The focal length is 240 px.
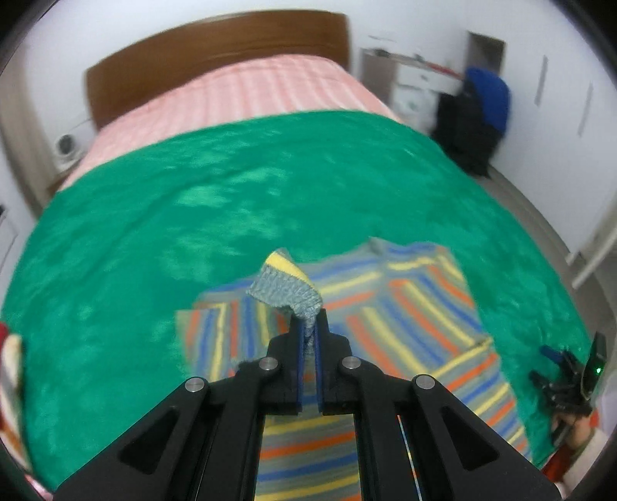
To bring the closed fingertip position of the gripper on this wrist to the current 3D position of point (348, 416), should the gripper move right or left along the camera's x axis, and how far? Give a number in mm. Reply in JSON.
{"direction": "right", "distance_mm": 45}

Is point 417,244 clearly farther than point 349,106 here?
No

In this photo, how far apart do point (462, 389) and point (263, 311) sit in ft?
0.917

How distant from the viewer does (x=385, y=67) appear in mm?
1119

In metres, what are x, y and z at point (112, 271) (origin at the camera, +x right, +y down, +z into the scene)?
(-0.350, 0.030, 0.324)

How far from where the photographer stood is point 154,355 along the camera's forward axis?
24.6cm

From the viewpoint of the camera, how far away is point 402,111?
4.037 ft

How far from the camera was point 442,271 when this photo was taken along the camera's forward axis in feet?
1.073

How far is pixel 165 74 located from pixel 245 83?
1.904 ft

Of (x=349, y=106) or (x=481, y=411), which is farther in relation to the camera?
(x=349, y=106)

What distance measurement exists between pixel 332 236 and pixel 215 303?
206 millimetres

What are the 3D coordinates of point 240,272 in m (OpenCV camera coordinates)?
(-0.095, 0.025, 0.336)

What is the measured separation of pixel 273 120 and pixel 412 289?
71.9cm

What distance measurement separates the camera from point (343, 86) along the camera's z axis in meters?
1.035

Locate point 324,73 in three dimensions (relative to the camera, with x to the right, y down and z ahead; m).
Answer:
(0.101, -1.010, 1.031)

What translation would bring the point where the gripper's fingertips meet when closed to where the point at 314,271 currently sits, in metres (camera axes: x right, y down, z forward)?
(0.013, -0.011, 0.205)

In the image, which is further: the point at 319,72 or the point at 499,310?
the point at 319,72

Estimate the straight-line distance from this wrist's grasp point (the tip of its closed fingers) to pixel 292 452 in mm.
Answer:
173

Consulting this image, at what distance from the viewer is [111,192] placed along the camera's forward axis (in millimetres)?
499

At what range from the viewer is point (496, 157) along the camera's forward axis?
4.813 feet

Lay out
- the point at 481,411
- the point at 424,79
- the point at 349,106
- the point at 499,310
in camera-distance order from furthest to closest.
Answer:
the point at 424,79
the point at 349,106
the point at 499,310
the point at 481,411

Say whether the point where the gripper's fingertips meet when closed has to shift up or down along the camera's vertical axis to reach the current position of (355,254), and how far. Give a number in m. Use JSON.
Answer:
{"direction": "up", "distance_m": 0.036}

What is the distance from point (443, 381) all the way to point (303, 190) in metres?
0.409

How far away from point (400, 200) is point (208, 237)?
1.212 feet

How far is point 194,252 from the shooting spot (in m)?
0.357

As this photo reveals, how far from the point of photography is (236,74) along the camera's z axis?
37.47 inches

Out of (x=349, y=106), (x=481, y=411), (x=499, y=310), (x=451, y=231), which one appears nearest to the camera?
(x=481, y=411)
